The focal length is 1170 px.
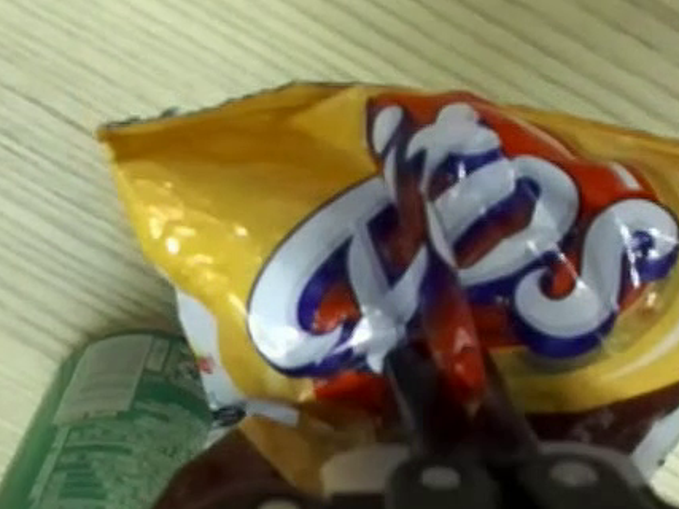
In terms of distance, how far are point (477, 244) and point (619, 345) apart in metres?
0.022

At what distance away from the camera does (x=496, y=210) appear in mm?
155

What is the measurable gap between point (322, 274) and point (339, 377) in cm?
1.4

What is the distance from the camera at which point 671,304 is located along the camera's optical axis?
15.4 cm

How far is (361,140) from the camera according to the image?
0.160 meters

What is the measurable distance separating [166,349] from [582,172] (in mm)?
151

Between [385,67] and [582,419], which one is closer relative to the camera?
[582,419]

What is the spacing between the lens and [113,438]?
243mm

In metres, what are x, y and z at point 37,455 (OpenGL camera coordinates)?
(-0.065, -0.043, -0.244)

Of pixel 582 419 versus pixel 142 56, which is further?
pixel 142 56

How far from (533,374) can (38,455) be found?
12.9cm

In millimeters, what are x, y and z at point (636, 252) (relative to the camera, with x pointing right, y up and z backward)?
(38, 0, -154)

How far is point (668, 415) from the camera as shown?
15.8 cm

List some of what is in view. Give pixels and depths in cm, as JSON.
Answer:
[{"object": "orange snack bag", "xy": [554, 250], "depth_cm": 15.4}]

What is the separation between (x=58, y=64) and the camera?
0.270 meters

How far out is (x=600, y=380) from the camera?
0.505ft

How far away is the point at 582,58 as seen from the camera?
0.269m

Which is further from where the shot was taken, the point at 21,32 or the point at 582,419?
the point at 21,32
